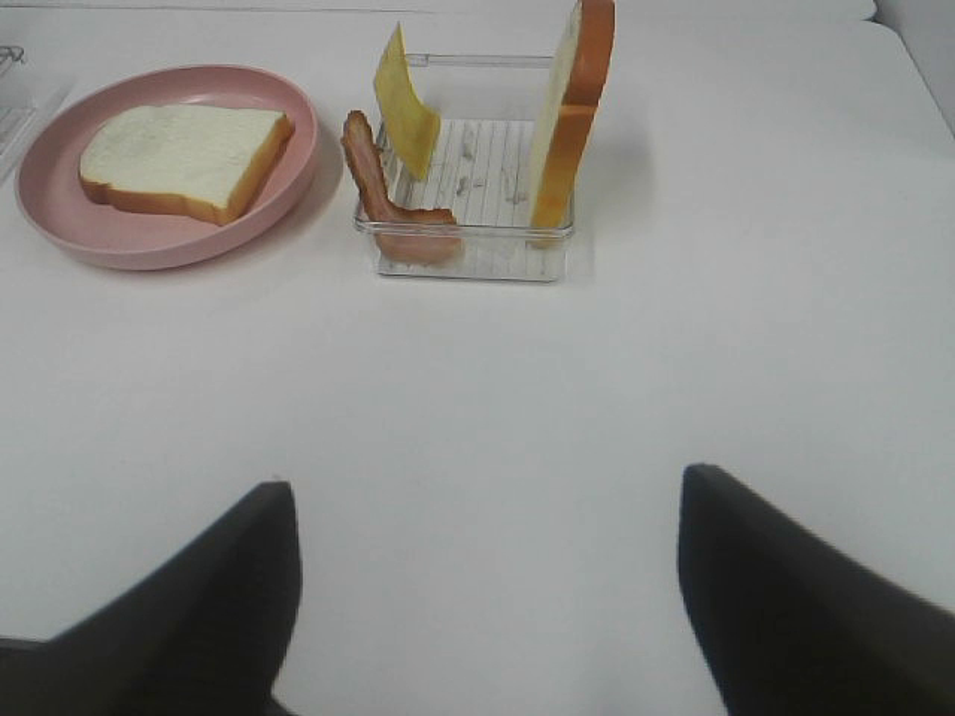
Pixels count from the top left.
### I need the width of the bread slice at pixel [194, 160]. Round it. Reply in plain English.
The bread slice at pixel [194, 160]: about 5 inches.

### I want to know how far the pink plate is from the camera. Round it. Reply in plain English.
About 20 inches.

